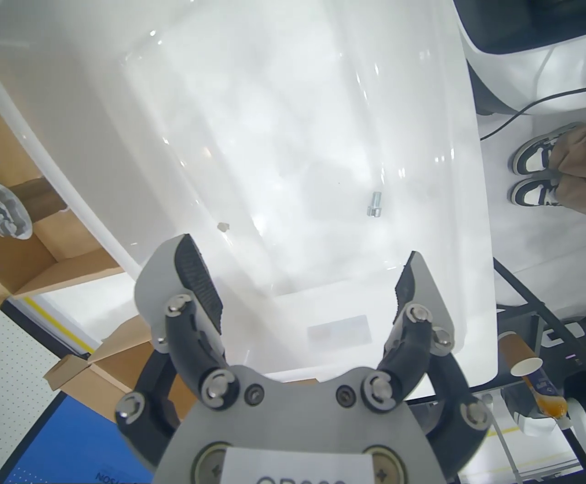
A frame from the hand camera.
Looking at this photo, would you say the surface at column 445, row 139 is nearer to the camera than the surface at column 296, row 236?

yes

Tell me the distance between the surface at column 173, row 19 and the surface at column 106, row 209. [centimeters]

14.4 cm

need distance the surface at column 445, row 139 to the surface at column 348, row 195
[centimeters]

8.7 cm

